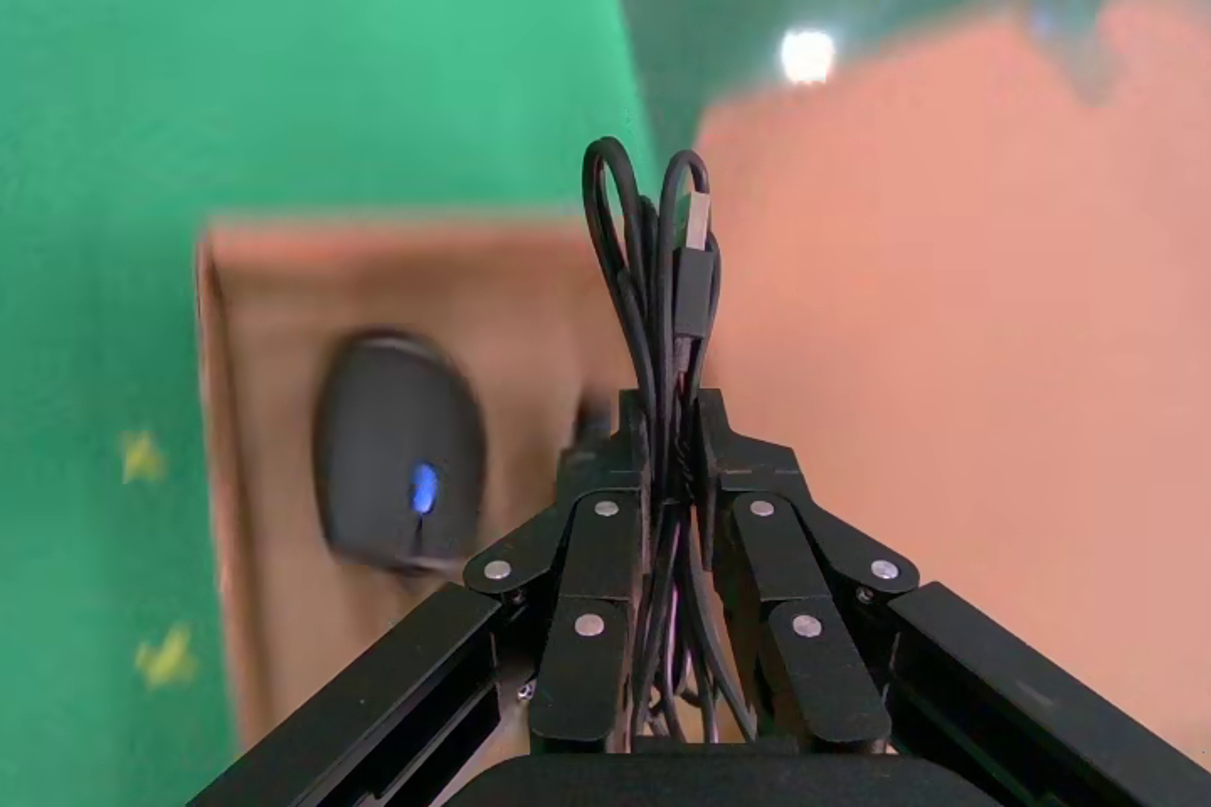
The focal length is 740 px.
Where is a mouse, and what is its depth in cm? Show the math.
Location: (399, 429)
Edges: (399, 333), (399, 574)
Size in the image = 574 − 333 = 241 px
True size ≈ 9.7 cm
Depth = focal length × true size / size in the image = 740 × 9.7 / 241 = 29.8 cm
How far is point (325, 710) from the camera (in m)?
0.083
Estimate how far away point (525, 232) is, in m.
0.293
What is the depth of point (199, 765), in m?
0.239
